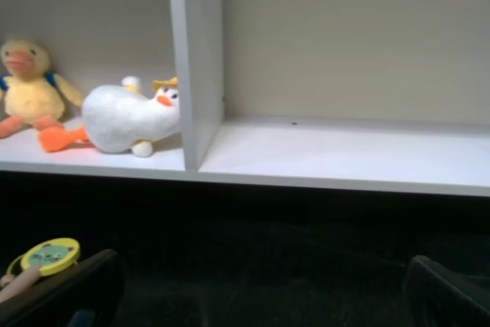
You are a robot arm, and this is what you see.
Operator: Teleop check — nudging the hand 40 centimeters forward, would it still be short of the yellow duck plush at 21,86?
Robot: No.
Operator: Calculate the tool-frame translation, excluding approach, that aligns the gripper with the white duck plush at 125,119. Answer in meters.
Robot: left by 0.149 / down by 0.030
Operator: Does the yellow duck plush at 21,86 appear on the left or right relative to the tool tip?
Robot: left
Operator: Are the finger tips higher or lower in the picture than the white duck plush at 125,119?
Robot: Lower.
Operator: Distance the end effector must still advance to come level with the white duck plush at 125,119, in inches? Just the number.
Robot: 8.7
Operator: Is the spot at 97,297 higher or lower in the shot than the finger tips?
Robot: Lower.
